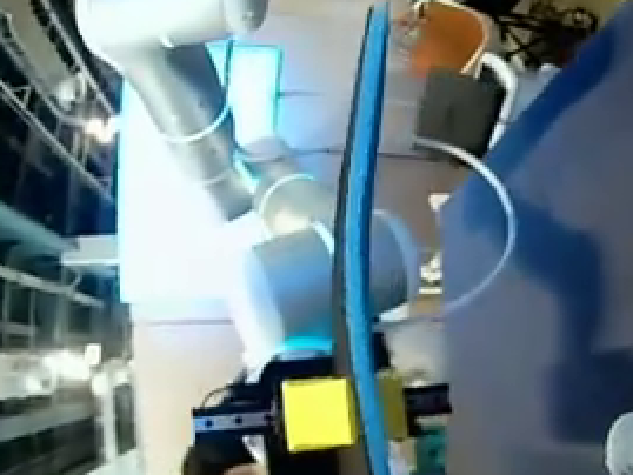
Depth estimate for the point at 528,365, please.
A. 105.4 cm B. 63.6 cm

B

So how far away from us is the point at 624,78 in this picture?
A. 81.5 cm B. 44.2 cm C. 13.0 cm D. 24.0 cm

B

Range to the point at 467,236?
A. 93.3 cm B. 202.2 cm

A

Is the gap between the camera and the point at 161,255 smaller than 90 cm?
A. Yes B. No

B

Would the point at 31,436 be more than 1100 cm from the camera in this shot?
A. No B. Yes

A

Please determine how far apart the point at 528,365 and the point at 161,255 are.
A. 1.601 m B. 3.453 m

A

